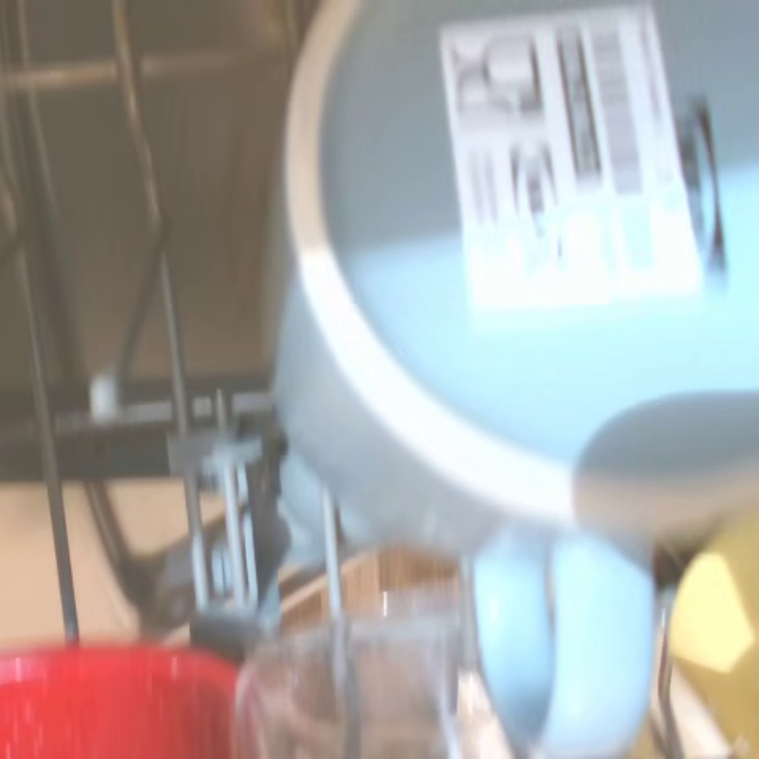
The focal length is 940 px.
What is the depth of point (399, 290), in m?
0.111
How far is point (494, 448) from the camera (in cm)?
10.8
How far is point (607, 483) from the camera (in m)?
0.107
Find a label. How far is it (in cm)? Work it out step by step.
Pixel: (571, 188)
Endpoints: (456, 172), (677, 147)
Span in the image = sqrt((677 - 456)^2 + (172 - 147)^2) = 222 px
Real span: about 2.6 cm
Distance from the camera = focal length * real span / span in the image = 940 * 2.6 / 222 = 11.0 cm
